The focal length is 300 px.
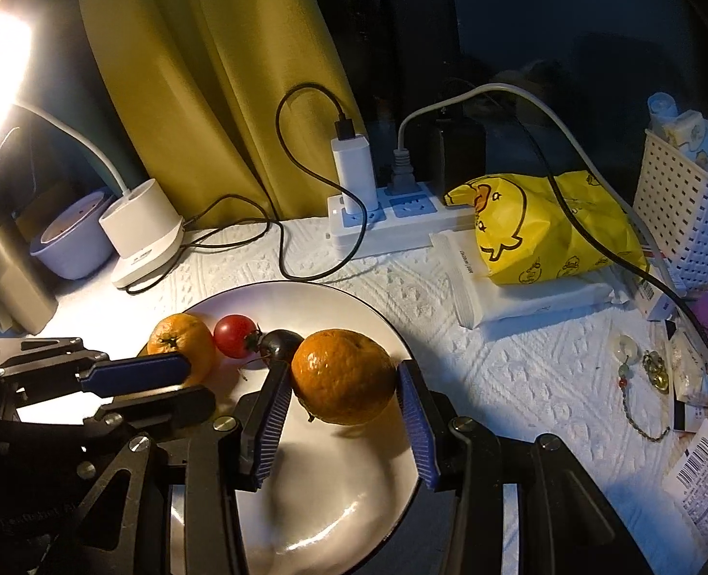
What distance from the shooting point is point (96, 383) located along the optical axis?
96 mm

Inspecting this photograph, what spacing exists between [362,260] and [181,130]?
221 mm

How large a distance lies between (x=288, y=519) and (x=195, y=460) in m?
0.074

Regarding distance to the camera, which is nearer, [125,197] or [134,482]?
[134,482]

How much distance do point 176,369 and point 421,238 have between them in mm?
194

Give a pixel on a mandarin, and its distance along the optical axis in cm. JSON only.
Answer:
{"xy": [342, 389], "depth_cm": 10.6}

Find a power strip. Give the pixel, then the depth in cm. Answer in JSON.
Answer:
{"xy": [386, 219], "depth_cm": 22.9}

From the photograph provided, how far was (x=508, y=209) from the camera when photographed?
0.156m

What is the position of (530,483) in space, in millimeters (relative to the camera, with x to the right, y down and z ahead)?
(48, 52, 57)

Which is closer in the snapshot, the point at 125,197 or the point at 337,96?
the point at 337,96

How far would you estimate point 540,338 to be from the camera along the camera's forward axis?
0.156 meters

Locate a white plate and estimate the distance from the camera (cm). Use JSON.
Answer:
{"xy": [338, 505], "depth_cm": 10.5}

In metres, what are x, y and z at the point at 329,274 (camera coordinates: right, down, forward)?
(-0.018, -0.010, 0.219)

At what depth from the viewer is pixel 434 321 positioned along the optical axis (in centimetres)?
18.1

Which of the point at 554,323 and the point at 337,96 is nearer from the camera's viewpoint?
the point at 554,323

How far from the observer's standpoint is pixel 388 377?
0.114 meters

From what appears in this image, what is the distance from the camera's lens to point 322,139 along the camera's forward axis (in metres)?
0.233

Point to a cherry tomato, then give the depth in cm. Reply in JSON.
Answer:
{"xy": [235, 335], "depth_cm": 16.0}

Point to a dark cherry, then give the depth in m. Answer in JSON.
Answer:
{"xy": [279, 340], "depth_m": 0.150}

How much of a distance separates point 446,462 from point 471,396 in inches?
3.30

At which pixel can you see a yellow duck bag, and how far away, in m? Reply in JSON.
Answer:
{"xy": [551, 224], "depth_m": 0.134}

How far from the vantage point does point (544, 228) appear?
13.6cm

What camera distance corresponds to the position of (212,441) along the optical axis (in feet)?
0.219
